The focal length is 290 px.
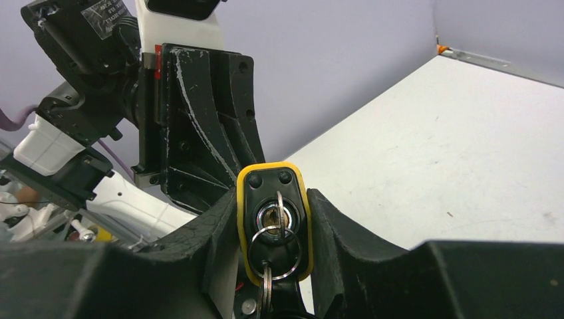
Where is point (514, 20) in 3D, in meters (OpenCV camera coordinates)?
(0.505, -0.298, 0.615)

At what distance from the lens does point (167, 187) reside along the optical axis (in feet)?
0.624

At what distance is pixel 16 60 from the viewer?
0.512 metres

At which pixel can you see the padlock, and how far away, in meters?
[245, 199], 0.129 meters

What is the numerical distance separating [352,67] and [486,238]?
523mm

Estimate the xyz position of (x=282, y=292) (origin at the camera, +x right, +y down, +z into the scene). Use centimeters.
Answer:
(0.1, 5.6, 12.1)

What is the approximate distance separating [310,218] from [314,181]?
1.914 feet

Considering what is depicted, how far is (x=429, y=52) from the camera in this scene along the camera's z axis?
856mm

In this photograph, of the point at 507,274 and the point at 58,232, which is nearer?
the point at 507,274

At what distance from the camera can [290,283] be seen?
121 millimetres

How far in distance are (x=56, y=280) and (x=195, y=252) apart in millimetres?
37

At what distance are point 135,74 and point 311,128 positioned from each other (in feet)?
2.128

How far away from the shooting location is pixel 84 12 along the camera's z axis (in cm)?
19.1

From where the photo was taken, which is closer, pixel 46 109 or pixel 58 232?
pixel 46 109

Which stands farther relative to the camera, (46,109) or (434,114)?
(434,114)

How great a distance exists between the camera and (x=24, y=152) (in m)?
0.380

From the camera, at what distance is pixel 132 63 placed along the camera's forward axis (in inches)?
8.67

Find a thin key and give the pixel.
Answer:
(280,214)

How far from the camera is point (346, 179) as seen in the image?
0.659 metres
